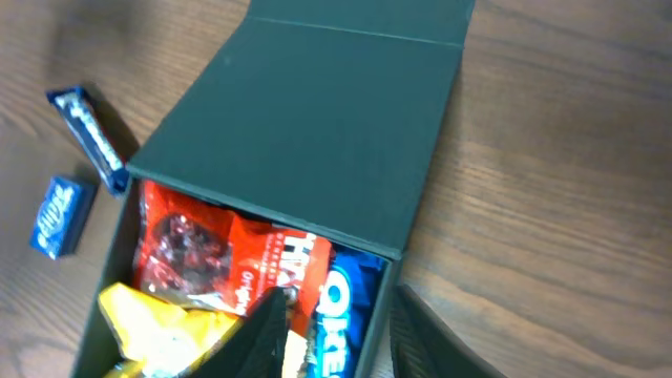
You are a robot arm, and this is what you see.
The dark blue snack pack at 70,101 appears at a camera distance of 339 mm.
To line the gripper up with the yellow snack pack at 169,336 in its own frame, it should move 114 mm left and 121 mm down.
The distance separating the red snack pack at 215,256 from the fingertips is 180 mm.
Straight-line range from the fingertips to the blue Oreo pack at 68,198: 351 mm.
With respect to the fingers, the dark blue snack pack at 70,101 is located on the left.
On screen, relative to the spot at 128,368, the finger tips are higher.
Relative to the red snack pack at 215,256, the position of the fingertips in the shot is lower.
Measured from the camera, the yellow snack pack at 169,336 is 235 mm away.
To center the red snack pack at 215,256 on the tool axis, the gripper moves 88 mm left and 80 mm down.
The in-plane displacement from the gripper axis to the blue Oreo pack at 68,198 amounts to 260 mm left and 76 mm down.
